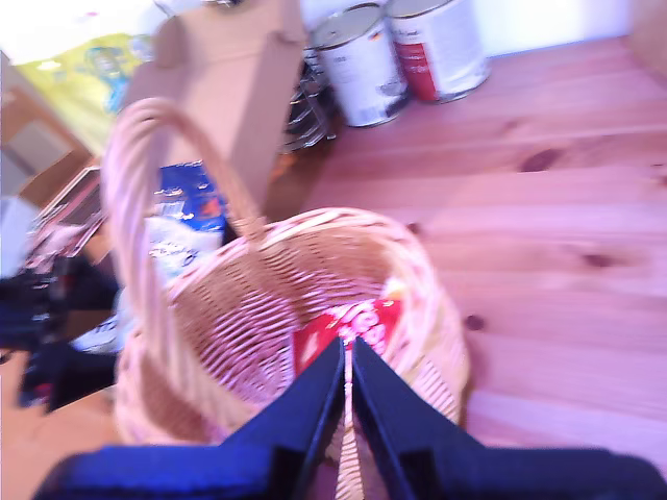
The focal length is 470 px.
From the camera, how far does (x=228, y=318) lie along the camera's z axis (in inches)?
14.97

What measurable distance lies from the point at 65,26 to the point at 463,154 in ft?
2.016

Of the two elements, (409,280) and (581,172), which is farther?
(581,172)

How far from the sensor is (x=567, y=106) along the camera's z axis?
1.595 ft

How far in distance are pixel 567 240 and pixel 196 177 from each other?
369mm

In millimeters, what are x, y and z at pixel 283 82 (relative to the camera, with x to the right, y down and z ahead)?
(-55, -166, 462)

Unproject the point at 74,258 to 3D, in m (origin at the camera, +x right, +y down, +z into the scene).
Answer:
(-0.239, 0.006, 0.425)

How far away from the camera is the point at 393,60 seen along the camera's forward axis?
56.6cm

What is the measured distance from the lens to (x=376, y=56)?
0.546m

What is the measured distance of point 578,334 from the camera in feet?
1.059

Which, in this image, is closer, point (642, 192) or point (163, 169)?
point (642, 192)

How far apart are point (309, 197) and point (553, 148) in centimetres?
26.7

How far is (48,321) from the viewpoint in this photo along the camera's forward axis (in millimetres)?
377

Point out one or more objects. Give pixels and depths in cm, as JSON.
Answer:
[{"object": "red bag", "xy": [344, 328], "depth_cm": 32.9}]

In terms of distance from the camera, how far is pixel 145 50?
0.650 metres

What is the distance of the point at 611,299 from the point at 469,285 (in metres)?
0.100

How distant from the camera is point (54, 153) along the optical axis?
3.098 feet
